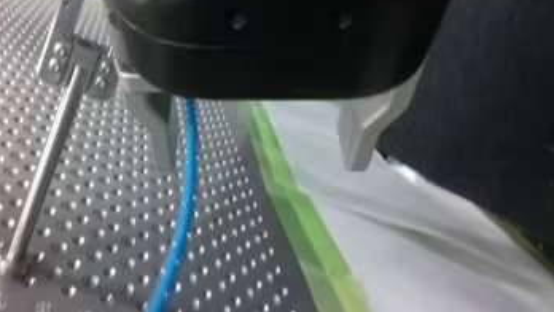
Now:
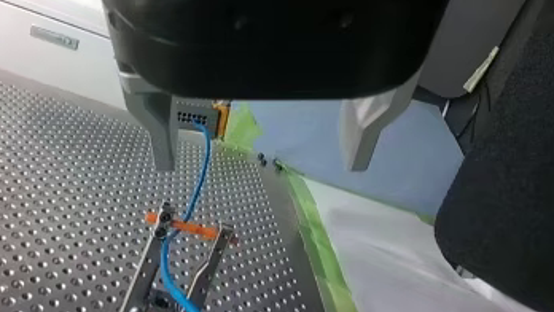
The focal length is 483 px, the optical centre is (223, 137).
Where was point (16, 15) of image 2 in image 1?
out of view
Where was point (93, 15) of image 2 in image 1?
out of view
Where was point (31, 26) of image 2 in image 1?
out of view
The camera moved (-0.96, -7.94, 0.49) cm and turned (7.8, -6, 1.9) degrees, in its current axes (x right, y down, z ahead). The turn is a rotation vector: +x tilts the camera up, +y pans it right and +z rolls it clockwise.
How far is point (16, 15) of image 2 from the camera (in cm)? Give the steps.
In image 1: out of view, so can't triangulate
Depth ~ 122.9 cm
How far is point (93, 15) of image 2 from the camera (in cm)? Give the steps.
In image 1: out of view, so can't triangulate
Depth ~ 125.7 cm
